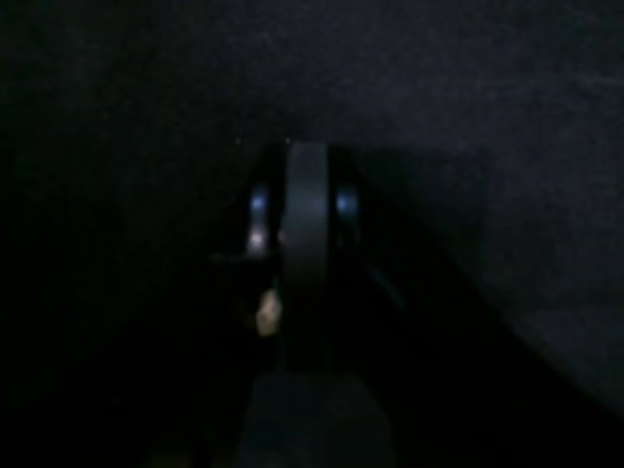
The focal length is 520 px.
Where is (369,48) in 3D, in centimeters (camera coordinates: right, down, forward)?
(1.3, -4.2, 11.8)

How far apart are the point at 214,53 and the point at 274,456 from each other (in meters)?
0.114

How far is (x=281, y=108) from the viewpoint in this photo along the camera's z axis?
124mm

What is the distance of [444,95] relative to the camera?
0.393ft

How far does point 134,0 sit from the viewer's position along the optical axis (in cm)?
11.9

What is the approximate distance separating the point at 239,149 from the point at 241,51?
23 mm

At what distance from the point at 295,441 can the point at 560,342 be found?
0.260 ft

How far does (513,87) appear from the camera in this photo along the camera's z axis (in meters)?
0.118

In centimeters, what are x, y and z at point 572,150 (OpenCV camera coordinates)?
(6.1, -2.0, 12.1)

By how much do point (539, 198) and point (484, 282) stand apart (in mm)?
25

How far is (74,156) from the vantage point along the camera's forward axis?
133 mm

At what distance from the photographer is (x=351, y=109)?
0.123 m

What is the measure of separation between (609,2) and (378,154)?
2.31 inches

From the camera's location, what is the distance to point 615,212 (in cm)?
12.5

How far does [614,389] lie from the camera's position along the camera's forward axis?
0.463ft

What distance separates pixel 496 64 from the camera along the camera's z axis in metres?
0.117

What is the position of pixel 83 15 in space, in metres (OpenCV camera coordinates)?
(-0.054, -0.051, 0.121)

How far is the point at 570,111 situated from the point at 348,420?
10.0cm
